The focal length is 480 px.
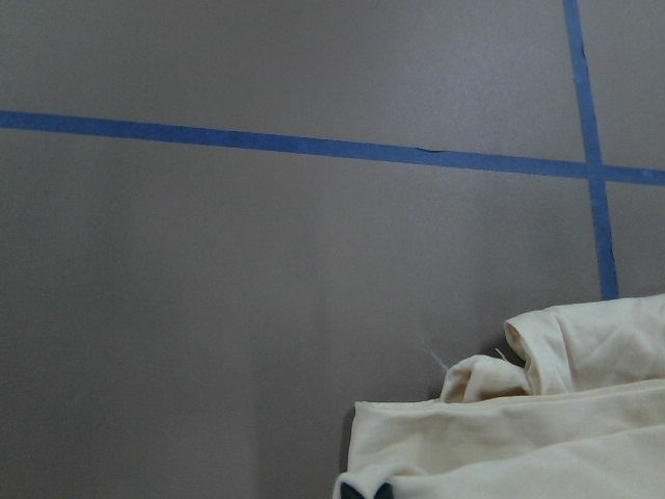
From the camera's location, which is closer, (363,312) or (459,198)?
(363,312)

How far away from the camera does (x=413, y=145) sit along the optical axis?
268 millimetres

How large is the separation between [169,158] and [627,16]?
298 mm

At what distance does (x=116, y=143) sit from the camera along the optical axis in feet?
0.831

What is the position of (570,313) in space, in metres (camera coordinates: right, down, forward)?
(0.116, 0.030, 0.235)

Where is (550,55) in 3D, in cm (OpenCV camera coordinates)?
(13.2, -12.0, 29.4)

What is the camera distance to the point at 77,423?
0.699 ft

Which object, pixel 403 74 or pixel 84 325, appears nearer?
pixel 84 325

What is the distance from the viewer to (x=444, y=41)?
0.290 m

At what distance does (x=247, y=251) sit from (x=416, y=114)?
0.402ft

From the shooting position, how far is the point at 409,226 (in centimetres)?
25.4

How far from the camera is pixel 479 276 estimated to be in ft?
0.819

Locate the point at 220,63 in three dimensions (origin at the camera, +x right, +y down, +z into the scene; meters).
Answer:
(-0.063, -0.106, 0.273)

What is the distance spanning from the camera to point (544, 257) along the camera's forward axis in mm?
256

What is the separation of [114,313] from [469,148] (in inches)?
8.02

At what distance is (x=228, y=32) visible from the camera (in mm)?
280

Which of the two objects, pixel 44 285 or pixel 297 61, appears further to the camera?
pixel 297 61

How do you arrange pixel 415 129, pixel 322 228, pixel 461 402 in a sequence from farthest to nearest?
1. pixel 415 129
2. pixel 322 228
3. pixel 461 402

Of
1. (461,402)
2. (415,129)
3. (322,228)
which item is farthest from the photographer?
(415,129)

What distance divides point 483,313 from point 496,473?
0.244ft

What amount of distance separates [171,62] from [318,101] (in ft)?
0.278

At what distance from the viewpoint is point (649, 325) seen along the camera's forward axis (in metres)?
0.238

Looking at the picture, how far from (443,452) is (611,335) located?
10.1 cm
